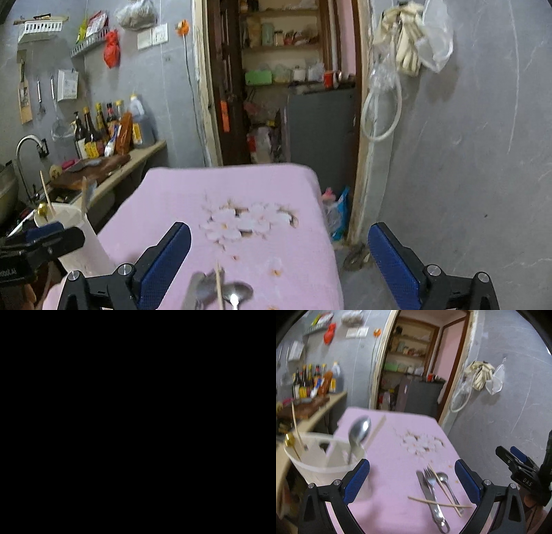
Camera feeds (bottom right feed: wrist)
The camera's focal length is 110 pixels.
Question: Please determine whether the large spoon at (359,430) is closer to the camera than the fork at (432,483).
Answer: yes

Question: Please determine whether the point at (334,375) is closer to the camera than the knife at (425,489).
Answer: no

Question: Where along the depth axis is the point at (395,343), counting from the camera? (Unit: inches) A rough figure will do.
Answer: 58 in

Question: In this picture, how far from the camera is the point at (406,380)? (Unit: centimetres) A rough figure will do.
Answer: 127 cm

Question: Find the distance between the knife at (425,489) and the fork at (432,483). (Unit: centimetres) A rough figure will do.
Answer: 3 cm

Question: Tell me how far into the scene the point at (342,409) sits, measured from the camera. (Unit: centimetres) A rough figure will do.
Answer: 77 cm

